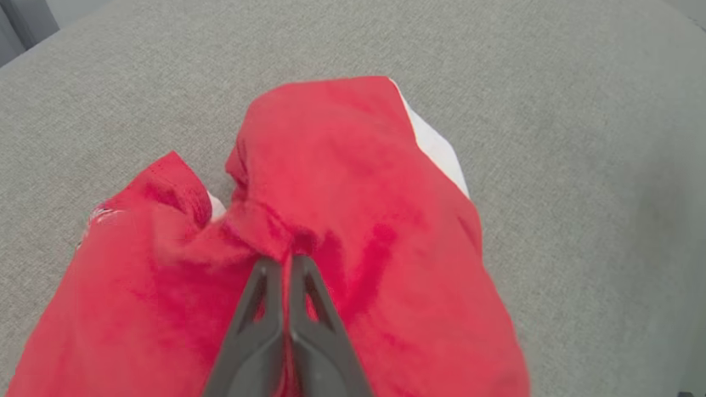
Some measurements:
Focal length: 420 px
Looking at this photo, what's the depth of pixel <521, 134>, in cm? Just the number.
31.1
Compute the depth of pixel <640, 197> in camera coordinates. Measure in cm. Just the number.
31.9
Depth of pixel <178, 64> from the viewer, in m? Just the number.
0.285
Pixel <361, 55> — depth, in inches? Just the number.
12.5
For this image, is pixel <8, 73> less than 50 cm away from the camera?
Yep.
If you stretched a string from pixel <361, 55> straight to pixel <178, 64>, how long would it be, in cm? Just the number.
13.2
